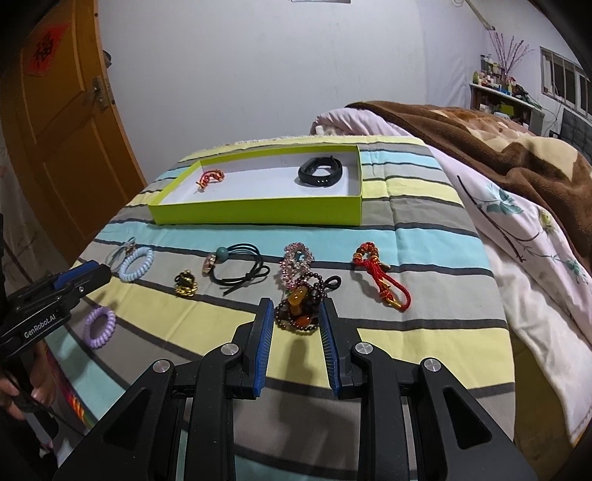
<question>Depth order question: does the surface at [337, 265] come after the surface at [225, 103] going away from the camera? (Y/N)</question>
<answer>N</answer>
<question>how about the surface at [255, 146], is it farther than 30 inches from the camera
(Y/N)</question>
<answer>N</answer>
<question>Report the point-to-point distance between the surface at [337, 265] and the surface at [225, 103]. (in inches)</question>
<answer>approx. 51.3 inches</answer>
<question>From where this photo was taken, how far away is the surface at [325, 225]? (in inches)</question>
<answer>approx. 8.9 inches</answer>
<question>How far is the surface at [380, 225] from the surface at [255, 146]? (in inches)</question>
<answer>approx. 13.9 inches</answer>
